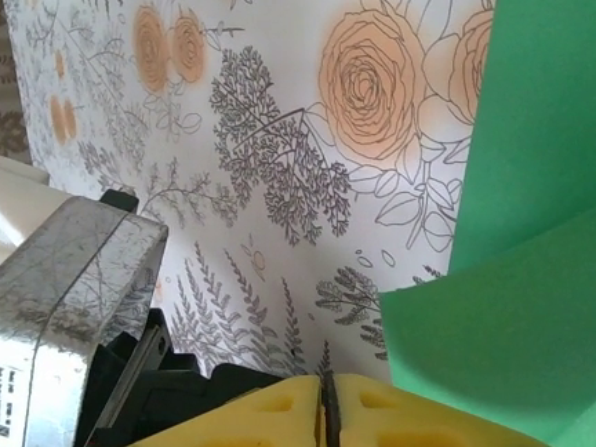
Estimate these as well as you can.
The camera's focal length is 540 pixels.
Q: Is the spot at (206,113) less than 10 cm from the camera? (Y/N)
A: N
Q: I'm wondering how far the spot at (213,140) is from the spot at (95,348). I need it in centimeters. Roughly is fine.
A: 13 cm
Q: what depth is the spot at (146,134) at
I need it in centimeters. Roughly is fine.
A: 28 cm
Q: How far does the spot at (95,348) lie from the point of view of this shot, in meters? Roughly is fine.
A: 0.10 m
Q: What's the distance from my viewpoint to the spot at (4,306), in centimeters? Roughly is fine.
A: 10 cm
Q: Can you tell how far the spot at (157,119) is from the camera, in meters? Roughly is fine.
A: 0.26 m
